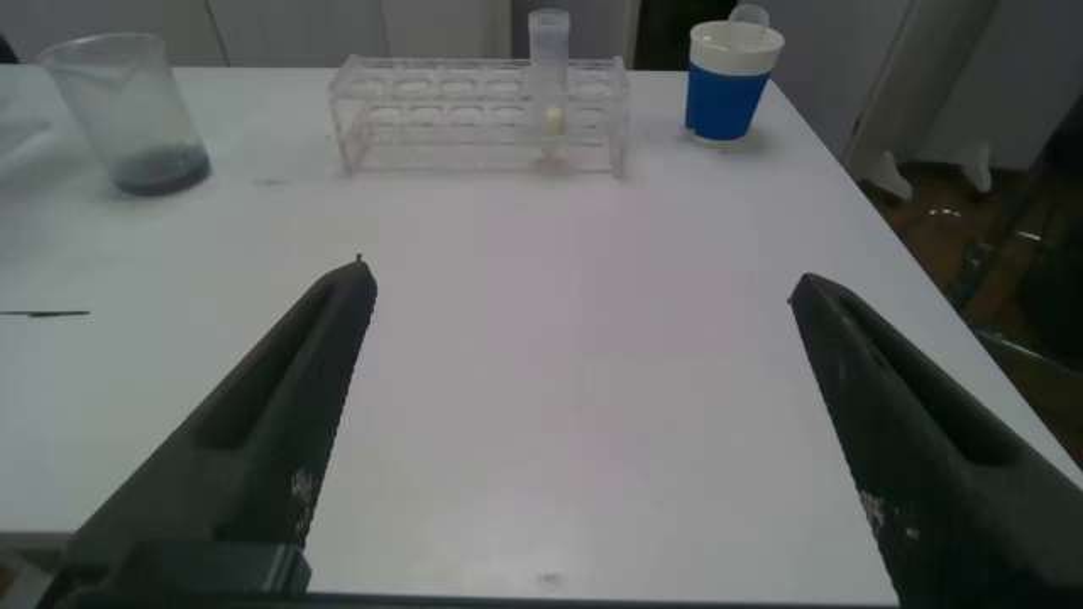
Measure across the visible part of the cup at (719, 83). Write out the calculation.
Physical span: about 6.3 cm
Opposite edges: (689, 81), (763, 86)
Span in pixels = sqrt((763 - 689)^2 + (86 - 81)^2) = 74 px
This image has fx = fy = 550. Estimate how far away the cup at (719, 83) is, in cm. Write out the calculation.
Distance from the camera = focal length * physical span / span in pixels = 550 * 6.3 / 74 = 46.8 cm
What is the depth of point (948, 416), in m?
0.083
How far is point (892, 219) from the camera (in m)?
1.622
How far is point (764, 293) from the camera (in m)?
0.362
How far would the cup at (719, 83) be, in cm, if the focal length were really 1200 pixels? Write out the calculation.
Distance from the camera = focal length * physical span / span in pixels = 1200 * 6.3 / 74 = 102.2 cm
